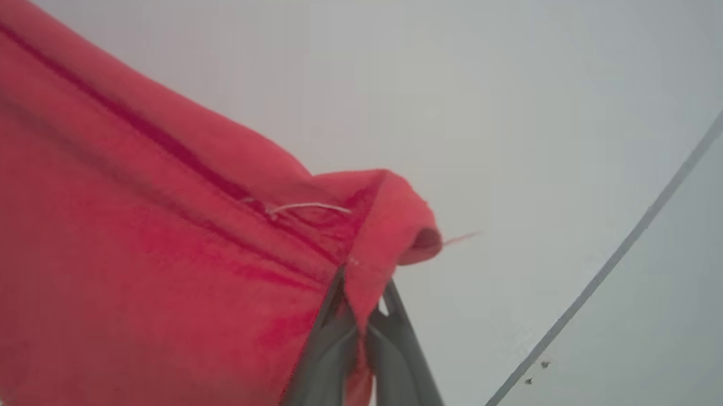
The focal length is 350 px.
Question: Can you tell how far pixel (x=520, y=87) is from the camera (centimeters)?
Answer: 40.2 centimeters.

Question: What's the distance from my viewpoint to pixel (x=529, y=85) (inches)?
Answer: 15.9 inches.

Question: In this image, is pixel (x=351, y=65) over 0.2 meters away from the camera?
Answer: yep

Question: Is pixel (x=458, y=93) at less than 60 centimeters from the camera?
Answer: yep

